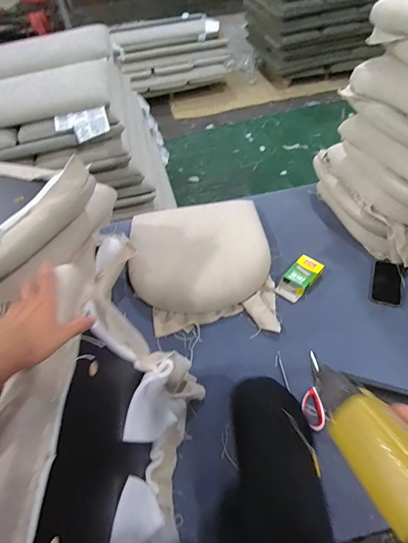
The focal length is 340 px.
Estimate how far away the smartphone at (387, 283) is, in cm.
100.3
